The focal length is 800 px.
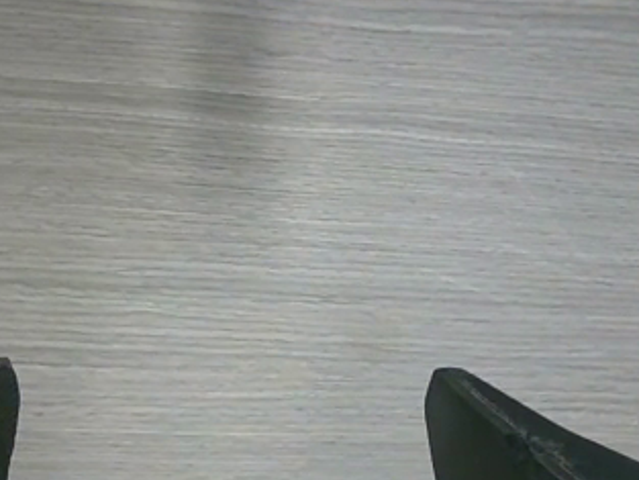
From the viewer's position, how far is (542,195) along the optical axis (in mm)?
308

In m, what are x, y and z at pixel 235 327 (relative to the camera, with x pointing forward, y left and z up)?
(0.296, 0.031, -0.033)

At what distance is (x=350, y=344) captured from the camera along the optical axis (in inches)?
12.09

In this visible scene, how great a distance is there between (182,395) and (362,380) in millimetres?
70

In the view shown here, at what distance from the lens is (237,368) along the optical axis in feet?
0.985

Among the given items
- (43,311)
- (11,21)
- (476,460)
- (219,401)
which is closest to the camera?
(476,460)

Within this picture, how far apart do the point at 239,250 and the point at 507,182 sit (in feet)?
0.334

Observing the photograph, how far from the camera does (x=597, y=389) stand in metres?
0.335

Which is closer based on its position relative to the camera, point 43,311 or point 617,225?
point 43,311

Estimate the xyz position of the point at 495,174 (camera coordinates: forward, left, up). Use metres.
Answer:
(0.303, -0.064, 0.024)

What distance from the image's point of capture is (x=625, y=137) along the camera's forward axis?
12.20 inches

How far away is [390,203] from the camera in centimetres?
29.7

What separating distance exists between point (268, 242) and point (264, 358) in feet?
0.148

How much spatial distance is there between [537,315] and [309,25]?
0.143 m

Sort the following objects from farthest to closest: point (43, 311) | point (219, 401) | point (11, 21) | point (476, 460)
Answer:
point (219, 401), point (43, 311), point (11, 21), point (476, 460)

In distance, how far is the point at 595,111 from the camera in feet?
0.999

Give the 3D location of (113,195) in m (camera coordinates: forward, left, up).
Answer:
(0.275, 0.072, 0.015)

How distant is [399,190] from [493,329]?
0.069m

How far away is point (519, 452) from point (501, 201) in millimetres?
211

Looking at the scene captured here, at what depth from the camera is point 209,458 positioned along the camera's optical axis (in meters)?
0.307

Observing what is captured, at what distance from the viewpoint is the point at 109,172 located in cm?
27.2

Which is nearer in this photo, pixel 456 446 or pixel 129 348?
pixel 456 446
